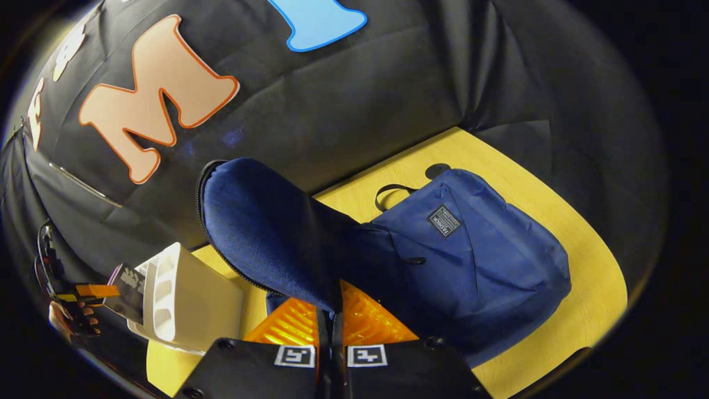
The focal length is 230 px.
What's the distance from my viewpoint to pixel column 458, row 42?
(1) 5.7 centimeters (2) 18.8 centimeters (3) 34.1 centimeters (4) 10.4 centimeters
(3) 34.1 centimeters
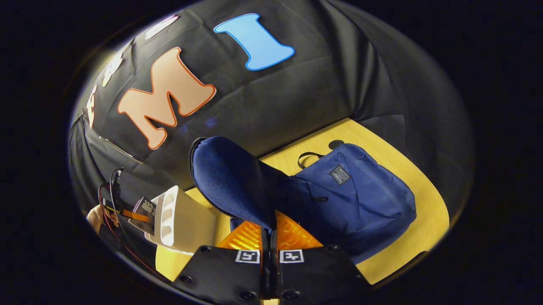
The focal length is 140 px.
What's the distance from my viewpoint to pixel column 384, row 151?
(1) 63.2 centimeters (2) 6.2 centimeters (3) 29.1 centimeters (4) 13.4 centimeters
(3) 29.1 centimeters
